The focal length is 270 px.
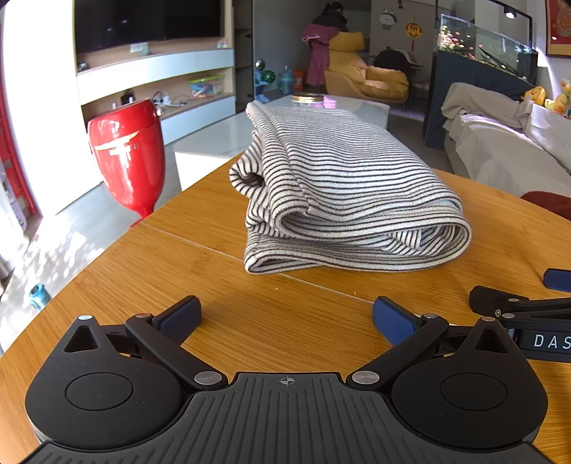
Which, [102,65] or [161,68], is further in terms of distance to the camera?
[161,68]

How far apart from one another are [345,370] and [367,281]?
0.221ft

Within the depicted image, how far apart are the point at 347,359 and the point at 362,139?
170 mm

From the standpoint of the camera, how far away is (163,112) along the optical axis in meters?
1.89

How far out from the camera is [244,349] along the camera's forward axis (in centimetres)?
13.4

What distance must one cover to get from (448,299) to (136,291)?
0.713 ft

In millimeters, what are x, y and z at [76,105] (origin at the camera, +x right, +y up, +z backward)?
(-1276, 794, -1091)

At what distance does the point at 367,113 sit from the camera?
3.602ft

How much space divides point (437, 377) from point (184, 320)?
11.0cm

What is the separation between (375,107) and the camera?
48.26 inches

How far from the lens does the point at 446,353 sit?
0.08 m

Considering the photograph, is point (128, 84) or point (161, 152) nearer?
point (161, 152)

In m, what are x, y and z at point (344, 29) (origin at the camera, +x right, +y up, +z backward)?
(0.612, 2.159, -2.125)

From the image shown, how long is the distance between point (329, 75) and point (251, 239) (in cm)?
234.4

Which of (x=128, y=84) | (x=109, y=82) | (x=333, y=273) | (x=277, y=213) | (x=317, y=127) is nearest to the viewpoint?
(x=277, y=213)

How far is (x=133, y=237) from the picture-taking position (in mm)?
210

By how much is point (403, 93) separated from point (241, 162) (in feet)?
7.91

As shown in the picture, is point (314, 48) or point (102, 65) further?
point (314, 48)

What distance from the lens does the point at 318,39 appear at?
1975mm

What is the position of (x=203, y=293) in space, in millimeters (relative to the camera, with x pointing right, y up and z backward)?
(-54, -38, -165)

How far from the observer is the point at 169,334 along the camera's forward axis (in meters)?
0.10

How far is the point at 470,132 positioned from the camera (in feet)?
3.56

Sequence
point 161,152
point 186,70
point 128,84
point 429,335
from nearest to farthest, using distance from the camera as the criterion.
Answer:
point 429,335, point 161,152, point 128,84, point 186,70
